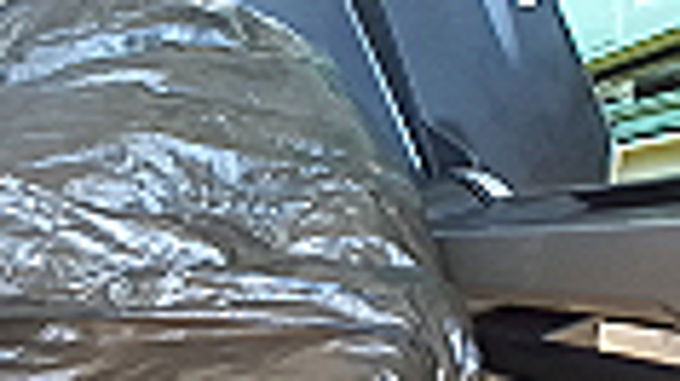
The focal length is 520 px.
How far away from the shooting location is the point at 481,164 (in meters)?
0.529

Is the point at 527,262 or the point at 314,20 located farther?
the point at 314,20

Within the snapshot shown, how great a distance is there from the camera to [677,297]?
19.6cm

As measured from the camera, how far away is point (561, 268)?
219mm

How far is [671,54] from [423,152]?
17.83 inches

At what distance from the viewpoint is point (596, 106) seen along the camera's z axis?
608 mm

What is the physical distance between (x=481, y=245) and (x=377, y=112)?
0.310 m

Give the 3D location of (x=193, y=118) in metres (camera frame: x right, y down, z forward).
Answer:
(-0.055, -0.027, 0.192)

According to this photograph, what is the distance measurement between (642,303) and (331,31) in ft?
1.346

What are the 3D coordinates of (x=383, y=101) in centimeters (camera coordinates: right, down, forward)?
(4.3, -9.0, 53.3)

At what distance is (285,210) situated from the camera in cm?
17.3

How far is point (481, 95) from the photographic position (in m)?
0.547

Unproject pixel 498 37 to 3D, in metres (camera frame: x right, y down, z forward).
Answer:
(0.166, -0.162, 0.568)

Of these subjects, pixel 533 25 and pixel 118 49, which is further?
pixel 533 25

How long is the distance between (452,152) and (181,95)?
1.179ft

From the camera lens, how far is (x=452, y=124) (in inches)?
20.72

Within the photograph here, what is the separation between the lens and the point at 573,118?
59.1cm

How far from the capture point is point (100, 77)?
0.661 feet

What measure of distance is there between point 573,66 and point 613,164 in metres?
0.119

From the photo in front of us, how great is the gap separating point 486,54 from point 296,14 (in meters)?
0.202
